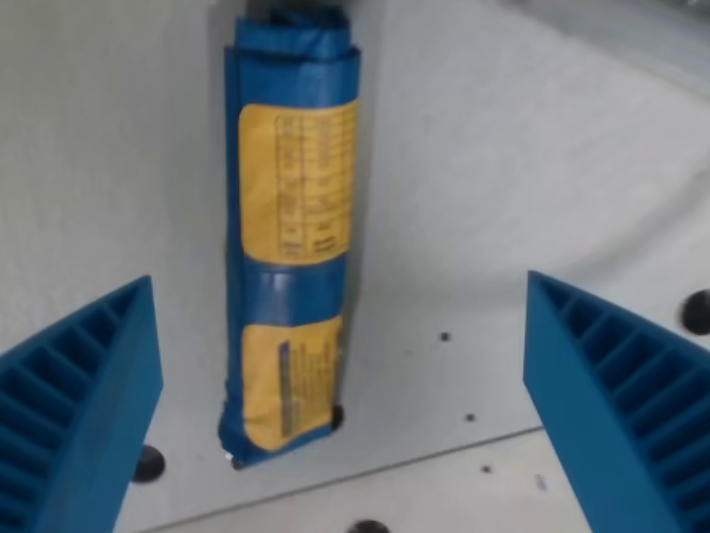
* **z offset the surface at x=613, y=161 from the surface at x=8, y=419 (centimetres):** 19
* **more remote of the surface at x=405, y=39 and the surface at x=48, y=354:** surface at x=405, y=39
* **the surface at x=327, y=96 depth value (centimetres):** 26
* **distance the surface at x=405, y=39 to the surface at x=327, y=96 (centimetres):** 4
